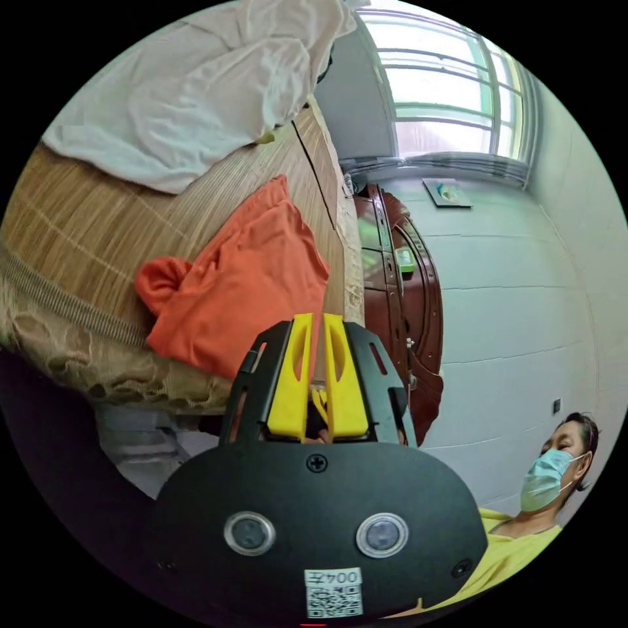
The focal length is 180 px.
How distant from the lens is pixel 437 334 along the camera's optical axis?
1071 mm

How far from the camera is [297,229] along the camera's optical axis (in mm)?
385

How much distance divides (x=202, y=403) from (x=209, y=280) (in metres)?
0.144

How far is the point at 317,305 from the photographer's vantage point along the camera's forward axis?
476 mm

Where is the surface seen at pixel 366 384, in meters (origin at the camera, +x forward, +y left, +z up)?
(0.076, -0.022, -0.029)

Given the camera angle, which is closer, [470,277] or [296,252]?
[296,252]

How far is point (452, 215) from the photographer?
139.1 centimetres

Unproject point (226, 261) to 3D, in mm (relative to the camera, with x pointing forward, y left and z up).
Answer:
(187, 100, 64)

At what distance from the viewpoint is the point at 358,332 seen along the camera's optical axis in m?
0.104

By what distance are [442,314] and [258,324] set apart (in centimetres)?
130.0

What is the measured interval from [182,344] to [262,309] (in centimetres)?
13.0

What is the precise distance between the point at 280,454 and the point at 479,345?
1.492 meters

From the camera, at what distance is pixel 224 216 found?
200 mm

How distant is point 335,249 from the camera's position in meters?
0.828

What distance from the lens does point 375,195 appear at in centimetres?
156.7

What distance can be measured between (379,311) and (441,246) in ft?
3.188

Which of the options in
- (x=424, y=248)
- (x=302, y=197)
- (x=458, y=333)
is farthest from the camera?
(x=424, y=248)

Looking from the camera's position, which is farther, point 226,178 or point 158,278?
point 226,178

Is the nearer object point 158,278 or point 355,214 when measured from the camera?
point 158,278

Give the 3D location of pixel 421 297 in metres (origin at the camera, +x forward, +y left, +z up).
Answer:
(1.184, -0.749, 0.153)

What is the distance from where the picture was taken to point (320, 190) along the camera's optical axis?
64.9 centimetres

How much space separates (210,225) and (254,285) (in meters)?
0.095

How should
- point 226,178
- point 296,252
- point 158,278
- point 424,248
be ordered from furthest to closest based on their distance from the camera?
point 424,248 → point 296,252 → point 226,178 → point 158,278
